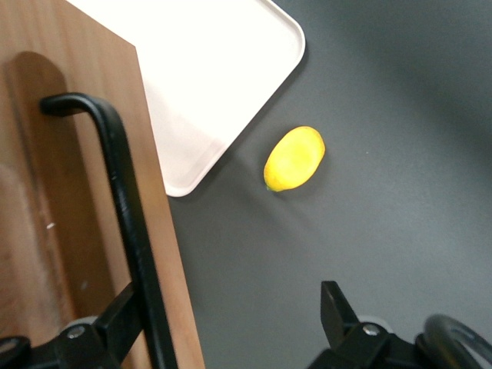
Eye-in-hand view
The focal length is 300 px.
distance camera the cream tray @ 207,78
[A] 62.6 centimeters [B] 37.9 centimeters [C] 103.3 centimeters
[B] 37.9 centimeters
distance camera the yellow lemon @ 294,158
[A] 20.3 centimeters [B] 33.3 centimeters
[B] 33.3 centimeters
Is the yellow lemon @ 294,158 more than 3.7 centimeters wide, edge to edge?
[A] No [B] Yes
[B] Yes
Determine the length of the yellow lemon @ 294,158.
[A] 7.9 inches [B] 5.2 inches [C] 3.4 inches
[C] 3.4 inches
